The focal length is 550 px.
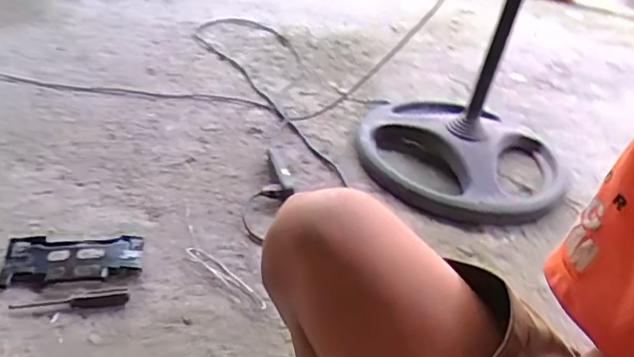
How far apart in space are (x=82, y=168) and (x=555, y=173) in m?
1.043

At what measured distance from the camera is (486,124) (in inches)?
51.30

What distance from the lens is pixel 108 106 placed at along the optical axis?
1326 mm

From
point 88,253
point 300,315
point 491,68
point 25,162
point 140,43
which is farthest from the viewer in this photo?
point 140,43

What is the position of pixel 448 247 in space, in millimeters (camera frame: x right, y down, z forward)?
(252, 131, 1060)

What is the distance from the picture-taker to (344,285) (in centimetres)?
42.2

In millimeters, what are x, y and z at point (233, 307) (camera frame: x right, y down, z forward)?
(-131, 201, 862)

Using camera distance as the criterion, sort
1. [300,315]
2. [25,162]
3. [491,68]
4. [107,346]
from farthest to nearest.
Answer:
1. [491,68]
2. [25,162]
3. [107,346]
4. [300,315]

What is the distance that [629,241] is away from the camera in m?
0.318

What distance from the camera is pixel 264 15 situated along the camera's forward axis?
81.45 inches

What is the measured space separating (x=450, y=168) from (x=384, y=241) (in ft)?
2.690

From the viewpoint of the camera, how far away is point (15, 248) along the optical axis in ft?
2.906

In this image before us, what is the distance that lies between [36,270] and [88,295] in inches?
3.82

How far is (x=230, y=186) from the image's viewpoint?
43.55 inches

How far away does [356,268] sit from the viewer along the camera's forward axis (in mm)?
425

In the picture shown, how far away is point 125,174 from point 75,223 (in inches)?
6.67

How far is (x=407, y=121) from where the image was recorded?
4.372ft

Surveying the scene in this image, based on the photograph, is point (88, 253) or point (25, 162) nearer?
point (88, 253)

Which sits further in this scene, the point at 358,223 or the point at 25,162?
the point at 25,162

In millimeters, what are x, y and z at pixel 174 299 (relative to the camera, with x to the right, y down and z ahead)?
(-221, 188, 858)

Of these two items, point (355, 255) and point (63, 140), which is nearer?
point (355, 255)

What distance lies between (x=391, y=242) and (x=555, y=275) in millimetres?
121

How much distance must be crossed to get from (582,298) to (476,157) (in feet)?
3.077
